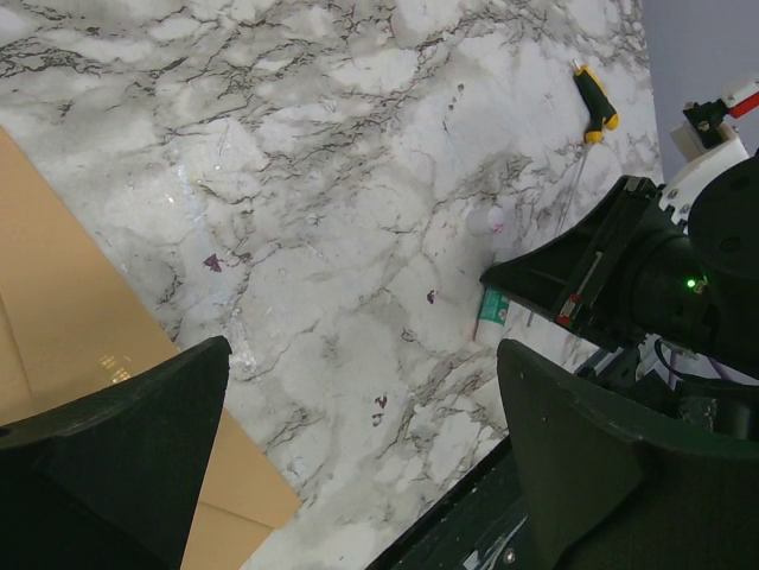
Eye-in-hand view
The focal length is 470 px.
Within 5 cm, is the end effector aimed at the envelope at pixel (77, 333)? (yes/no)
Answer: no
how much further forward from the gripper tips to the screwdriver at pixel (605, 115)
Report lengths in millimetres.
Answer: Estimated 350 mm.
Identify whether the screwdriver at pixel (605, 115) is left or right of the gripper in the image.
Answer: Should be right.
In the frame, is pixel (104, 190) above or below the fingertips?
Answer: Pixel (104, 190) appears above the fingertips in the frame.
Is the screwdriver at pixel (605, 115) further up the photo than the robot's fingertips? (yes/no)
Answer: Yes.
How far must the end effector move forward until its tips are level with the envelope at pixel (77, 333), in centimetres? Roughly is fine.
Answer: That'd be 3 cm.
